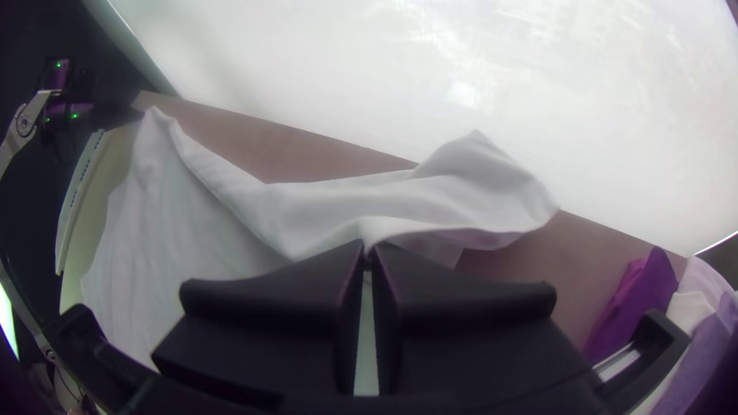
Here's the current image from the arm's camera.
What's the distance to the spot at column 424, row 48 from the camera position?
33.4 cm
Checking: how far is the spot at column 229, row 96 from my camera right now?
65.6 cm
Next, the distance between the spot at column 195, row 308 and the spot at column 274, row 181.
21.7 cm
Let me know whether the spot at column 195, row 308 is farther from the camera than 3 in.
no
